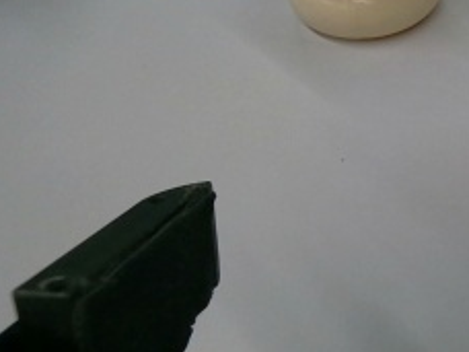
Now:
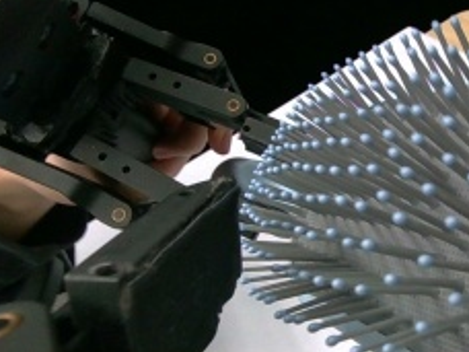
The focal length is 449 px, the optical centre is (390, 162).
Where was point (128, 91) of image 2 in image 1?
out of view
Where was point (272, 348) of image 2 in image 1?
[106, 53]
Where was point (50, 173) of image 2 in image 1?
out of view
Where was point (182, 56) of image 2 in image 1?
out of view
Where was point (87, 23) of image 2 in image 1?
out of view
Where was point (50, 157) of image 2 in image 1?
out of view
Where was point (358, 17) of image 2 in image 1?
out of view
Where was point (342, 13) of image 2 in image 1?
out of view
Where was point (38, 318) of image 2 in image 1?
on the gripper
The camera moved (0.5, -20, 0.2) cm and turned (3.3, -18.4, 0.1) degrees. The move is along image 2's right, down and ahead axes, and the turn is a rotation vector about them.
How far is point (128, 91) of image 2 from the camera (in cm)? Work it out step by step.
In image 1: out of view, so can't triangulate
Estimated depth ~ 18.9 cm
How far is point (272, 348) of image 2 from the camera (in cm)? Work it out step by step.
In image 1: (106, 53)
Lens distortion: small
Corrected for the turn = (106, 53) rotated by (-3.3, 18.4, -0.1) degrees = (281, 93)
Disparity in y = 93 - 348 = -255 px
Pixels from centre = 93 - 162 = -69 px
Depth = (focal length * move down - pixels from centre * move ahead) / disparity = (449 * (-20) - (-69) * 0.2) / (-255) = (-8980 - (-13.8)) / (-255) = -8966.2 / (-255) = 35.2 cm
